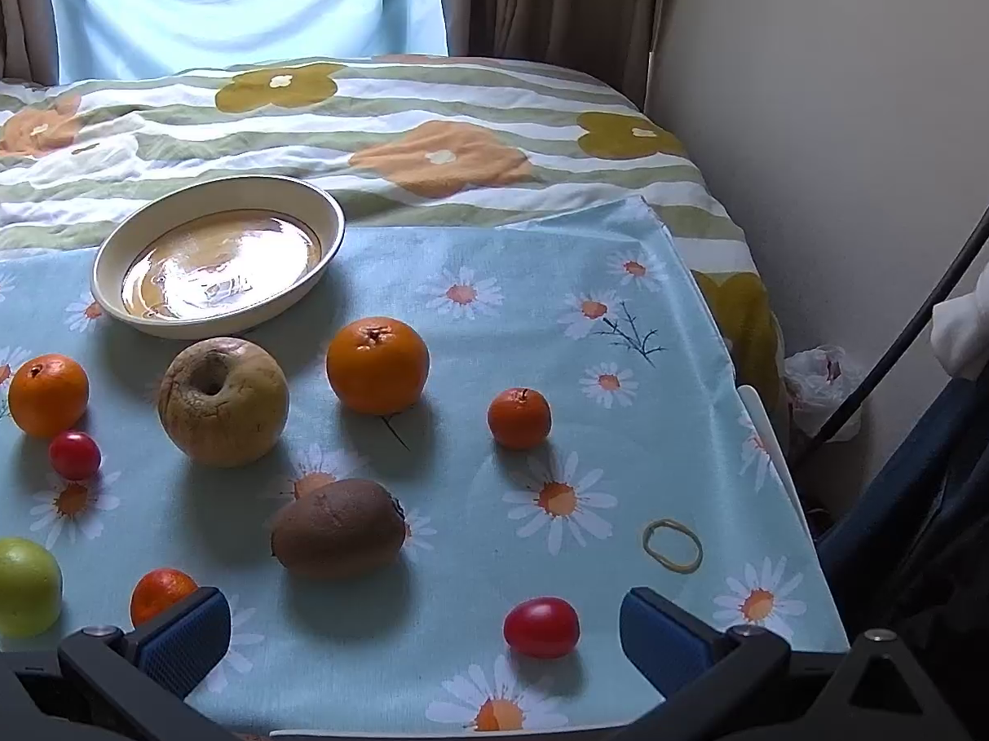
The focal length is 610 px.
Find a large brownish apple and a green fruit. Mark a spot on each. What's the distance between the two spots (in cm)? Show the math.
Large brownish apple: pixel (225, 398), depth ~ 29.9 cm
Green fruit: pixel (16, 575), depth ~ 24.7 cm
Difference in the image plane ~ 13.3 cm
Depth difference = 29.9 - 24.7 = 5.2 cm
Straight-line distance = sqrt(difference in the image plane**2 + depth difference**2) = sqrt(13.3**2 + 5.2**2) = 14.3 cm
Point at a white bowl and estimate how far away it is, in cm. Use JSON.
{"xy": [298, 200], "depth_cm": 47.0}
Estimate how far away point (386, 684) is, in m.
0.268
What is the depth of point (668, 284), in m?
0.447
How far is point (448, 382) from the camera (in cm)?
38.2
